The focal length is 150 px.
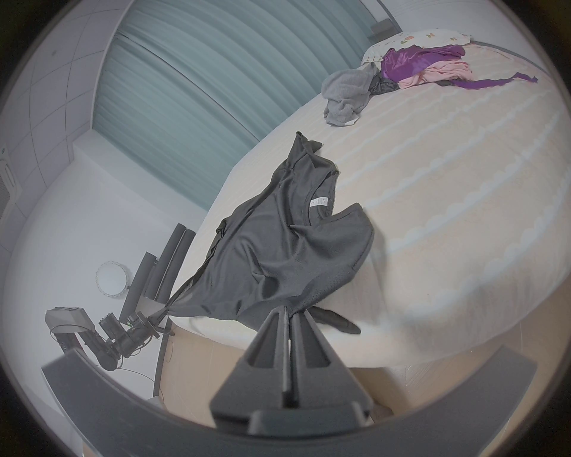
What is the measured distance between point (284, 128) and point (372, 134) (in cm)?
75.9

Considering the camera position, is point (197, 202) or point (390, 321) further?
point (197, 202)

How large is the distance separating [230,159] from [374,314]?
2049mm

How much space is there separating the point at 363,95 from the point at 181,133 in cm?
201.9

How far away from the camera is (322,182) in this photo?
11.74 inches

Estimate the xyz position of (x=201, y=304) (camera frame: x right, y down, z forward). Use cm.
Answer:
(-23.6, 21.4, 37.6)

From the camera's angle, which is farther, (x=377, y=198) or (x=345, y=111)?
(x=345, y=111)

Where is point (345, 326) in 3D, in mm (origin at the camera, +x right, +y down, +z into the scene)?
(64, 104, 140)

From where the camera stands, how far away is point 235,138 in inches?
60.94

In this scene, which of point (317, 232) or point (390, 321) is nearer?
point (390, 321)

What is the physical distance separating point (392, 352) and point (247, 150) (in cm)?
195.5

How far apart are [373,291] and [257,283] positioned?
193 millimetres

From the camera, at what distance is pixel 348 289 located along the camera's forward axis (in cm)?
16.6

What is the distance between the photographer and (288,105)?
1.252 meters

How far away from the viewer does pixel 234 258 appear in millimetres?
388

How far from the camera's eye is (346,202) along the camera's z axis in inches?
9.35

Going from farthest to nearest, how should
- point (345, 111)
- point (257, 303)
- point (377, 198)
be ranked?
point (345, 111) > point (257, 303) > point (377, 198)

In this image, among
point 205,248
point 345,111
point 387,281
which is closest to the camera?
point 387,281

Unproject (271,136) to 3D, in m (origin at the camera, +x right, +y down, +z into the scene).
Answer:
(-0.105, -0.689, 1.045)

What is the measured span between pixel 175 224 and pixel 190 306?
230.9cm

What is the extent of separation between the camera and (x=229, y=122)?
140.5 centimetres

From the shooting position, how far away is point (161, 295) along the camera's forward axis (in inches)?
62.92

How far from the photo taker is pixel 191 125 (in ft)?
4.613
